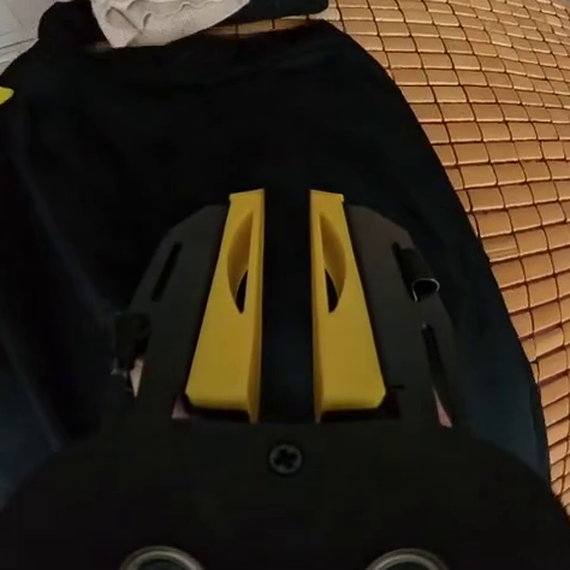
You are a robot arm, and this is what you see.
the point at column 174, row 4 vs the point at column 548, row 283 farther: The point at column 548, row 283.
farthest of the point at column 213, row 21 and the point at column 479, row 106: The point at column 479, row 106.
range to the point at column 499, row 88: 33.3 cm.
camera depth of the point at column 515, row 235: 31.1 cm.
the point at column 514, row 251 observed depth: 30.9 cm.
